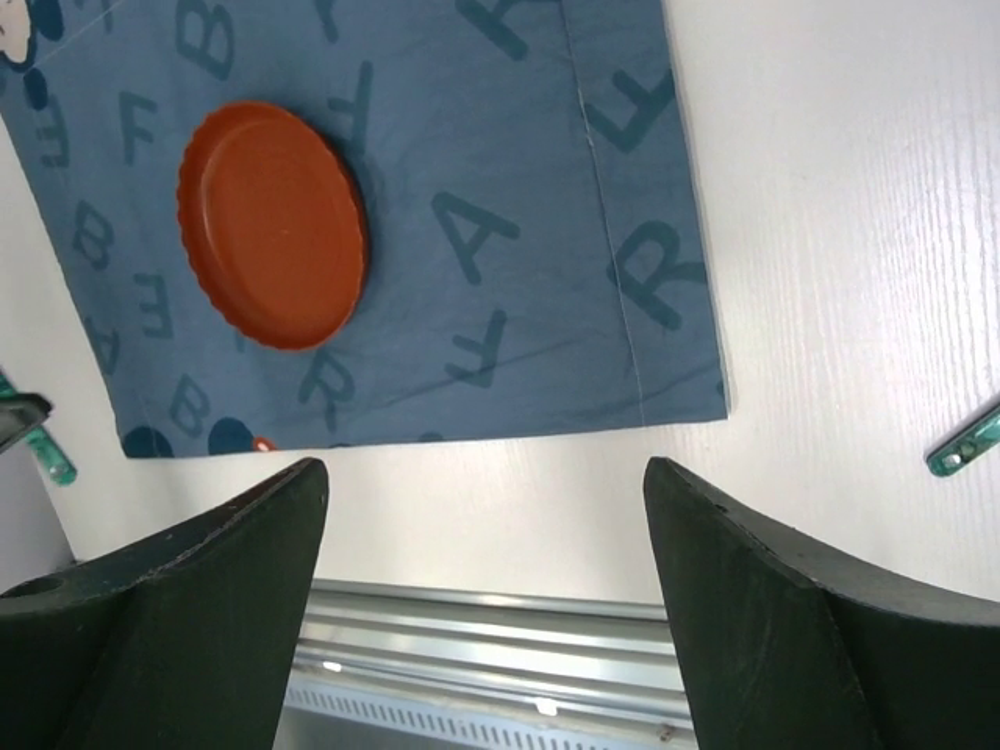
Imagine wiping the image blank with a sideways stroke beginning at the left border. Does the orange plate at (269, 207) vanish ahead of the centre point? Yes.
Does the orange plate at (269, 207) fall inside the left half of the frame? Yes.
